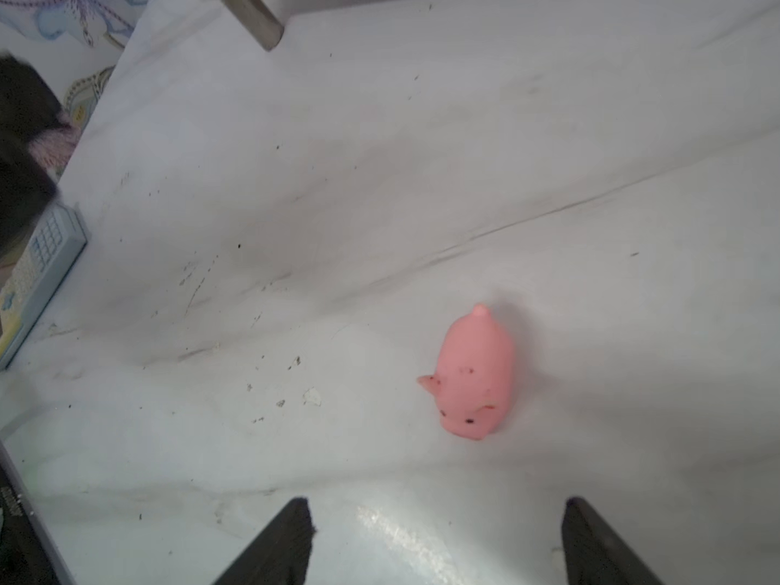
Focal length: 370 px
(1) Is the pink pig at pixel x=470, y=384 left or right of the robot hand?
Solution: right
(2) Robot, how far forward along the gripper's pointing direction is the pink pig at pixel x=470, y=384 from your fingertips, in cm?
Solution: about 5 centimeters
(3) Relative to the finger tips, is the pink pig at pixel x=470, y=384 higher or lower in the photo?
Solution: higher
